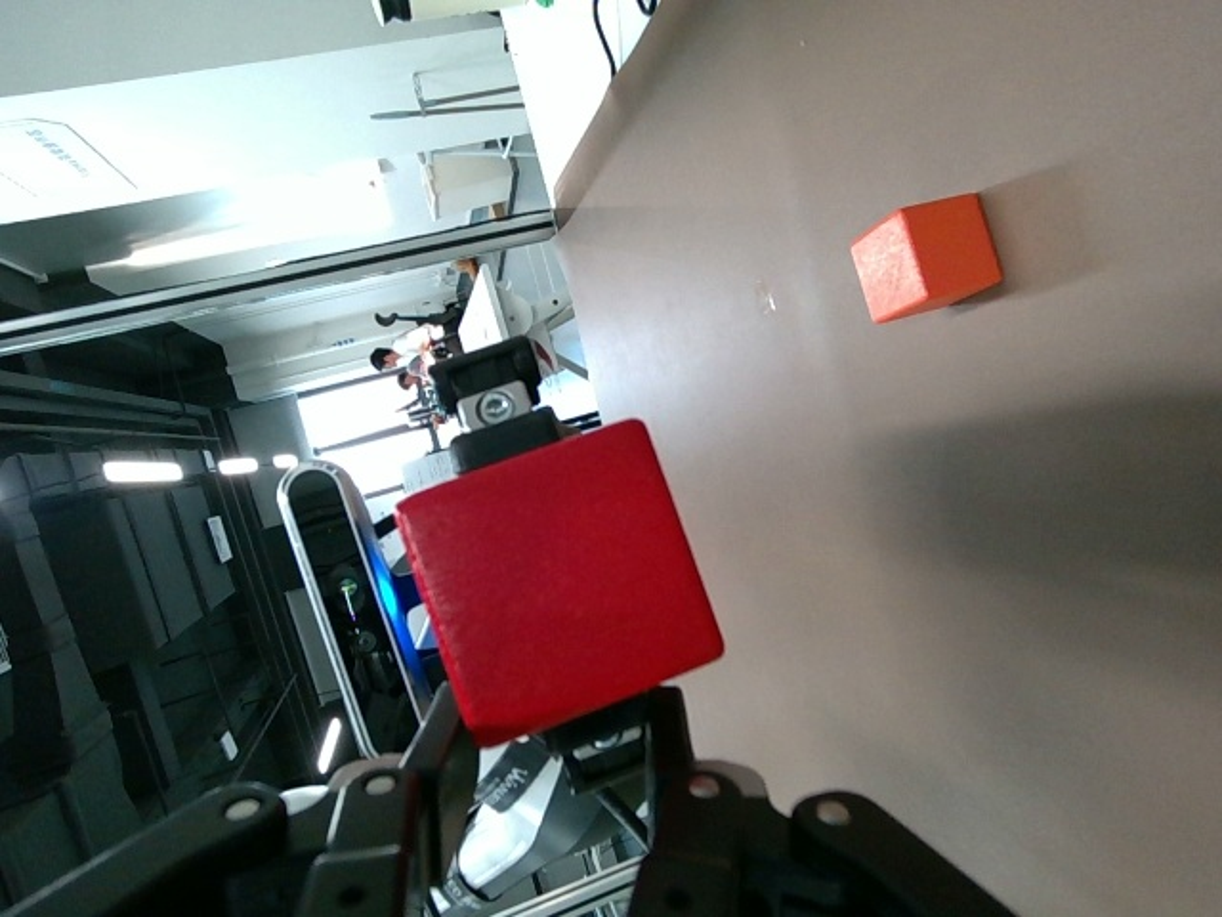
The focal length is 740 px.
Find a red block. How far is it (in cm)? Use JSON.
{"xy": [558, 577], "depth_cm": 16.0}
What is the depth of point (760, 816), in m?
0.115
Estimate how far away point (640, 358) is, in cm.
95.6
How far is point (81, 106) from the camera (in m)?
2.078
